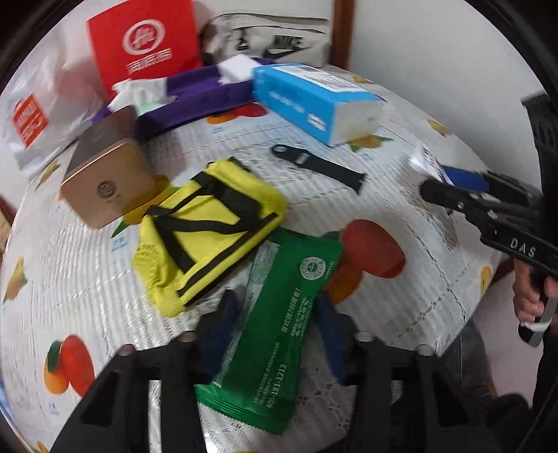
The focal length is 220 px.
What distance is the spot at (420,113) from the camera at? No need to be exact.
32 centimeters

Find the distance between the spot at (220,183) and the camera. No need to be exact.
14 centimeters

Of the spot at (195,179) and the spot at (274,412), which has the smaller depth?
the spot at (274,412)

How far do you reckon the spot at (420,113) is from the spot at (298,189)? No need to be exact.
40 centimeters

Distance of the spot at (140,157) from the lens? No need to be exact.
13 centimeters

How long would a straight line from the spot at (165,233) to the spot at (274,412) be? No need to be exact.
12 centimeters

Please tell me the depth of the spot at (298,189) as seen from the camera. No need to be exact.
17 centimeters

